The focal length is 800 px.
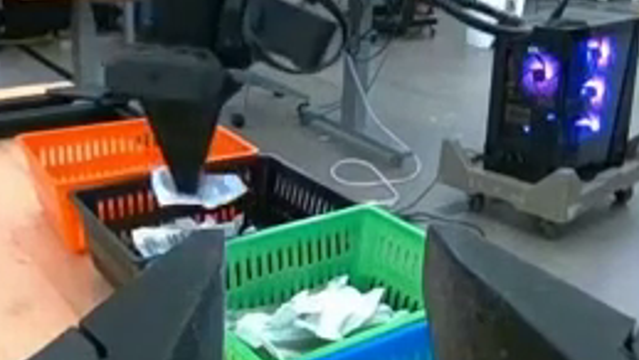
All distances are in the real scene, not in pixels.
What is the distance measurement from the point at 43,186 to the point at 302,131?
2.530 m

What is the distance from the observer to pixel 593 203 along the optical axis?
2.459 meters

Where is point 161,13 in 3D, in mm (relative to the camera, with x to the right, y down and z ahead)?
(-90, -94, 442)

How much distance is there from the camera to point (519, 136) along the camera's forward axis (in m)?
2.413

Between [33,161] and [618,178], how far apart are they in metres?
2.260

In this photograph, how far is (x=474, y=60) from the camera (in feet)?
13.890

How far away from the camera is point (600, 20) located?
236.3 centimetres

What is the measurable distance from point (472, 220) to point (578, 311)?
94.37 inches

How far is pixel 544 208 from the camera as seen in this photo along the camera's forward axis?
2.347 m

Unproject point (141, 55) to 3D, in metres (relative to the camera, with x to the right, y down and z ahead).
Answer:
(-0.091, -0.063, 0.397)

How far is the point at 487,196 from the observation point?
8.060 ft

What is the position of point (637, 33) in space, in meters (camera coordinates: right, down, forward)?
(0.958, -0.449, 2.489)

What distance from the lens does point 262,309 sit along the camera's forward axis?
452 millimetres

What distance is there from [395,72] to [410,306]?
3.591 meters

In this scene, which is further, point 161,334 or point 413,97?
point 413,97

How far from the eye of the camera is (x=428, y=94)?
361.7 centimetres

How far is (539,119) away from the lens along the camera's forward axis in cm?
236.1
